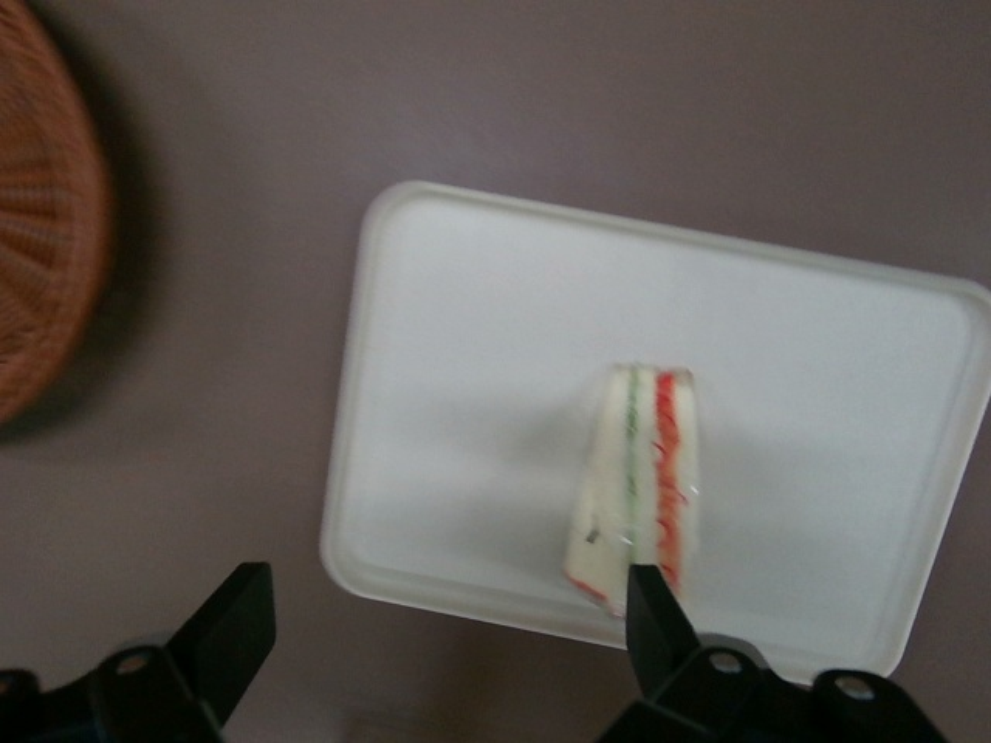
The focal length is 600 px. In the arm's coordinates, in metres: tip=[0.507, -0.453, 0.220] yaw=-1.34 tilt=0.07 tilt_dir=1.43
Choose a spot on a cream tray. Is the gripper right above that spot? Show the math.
Cream tray: at (465, 387)
Where the gripper would land: (501, 414)
Offset right in the picture ≈ -0.022 m
Offset up in the picture ≈ 0.017 m
Picture right, in the arm's axes = (cos(yaw), sin(yaw)) = (cos(-1.34), sin(-1.34)) = (0.229, -0.973)
Picture up, in the arm's axes = (-sin(yaw), cos(yaw)) = (0.973, 0.229)
Move = offset right × picture right + offset up × picture up = -0.022 × (0.229, -0.973) + 0.017 × (0.973, 0.229) = (0.012, 0.025) m
Goal = tip + move = (0.507, -0.453) + (0.012, 0.025) = (0.519, -0.428) m
Distance to move = √(0.012² + 0.025²) = 0.028 m
Lined up (within 0.02 m)? 0.028 ≥ 0.02, so no
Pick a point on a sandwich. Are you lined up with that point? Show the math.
Sandwich: at (638, 496)
Where the gripper would land: (501, 414)
Offset right in the picture ≈ 0.086 m
Offset up in the picture ≈ -0.052 m
Picture right, in the arm's axes = (cos(yaw), sin(yaw)) = (cos(-1.34), sin(-1.34)) = (0.229, -0.973)
Picture up, in the arm's axes = (-sin(yaw), cos(yaw)) = (0.973, 0.229)
Move = offset right × picture right + offset up × picture up = 0.086 × (0.229, -0.973) + (-0.052) × (0.973, 0.229) = (-0.031, -0.096) m
Goal = tip + move = (0.507, -0.453) + (-0.031, -0.096) = (0.476, -0.549) m
Distance to move = √((-0.031)² + (-0.096)²) = 0.101 m
Lined up (within 0.02 m)? 0.101 ≥ 0.02, so no
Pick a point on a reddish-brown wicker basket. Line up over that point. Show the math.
Reddish-brown wicker basket: at (39, 294)
Where the gripper would land: (501, 414)
Offset right in the picture ≈ -0.280 m
Offset up in the picture ≈ 0.078 m
Picture right, in the arm's axes = (cos(yaw), sin(yaw)) = (cos(-1.34), sin(-1.34)) = (0.229, -0.973)
Picture up, in the arm's axes = (-sin(yaw), cos(yaw)) = (0.973, 0.229)
Move = offset right × picture right + offset up × picture up = -0.280 × (0.229, -0.973) + 0.078 × (0.973, 0.229) = (0.012, 0.290) m
Goal = tip + move = (0.507, -0.453) + (0.012, 0.290) = (0.519, -0.163) m
Distance to move = √(0.012² + 0.290²) = 0.290 m
Already lined up (within 0.02 m)? 0.290 ≥ 0.02, so no
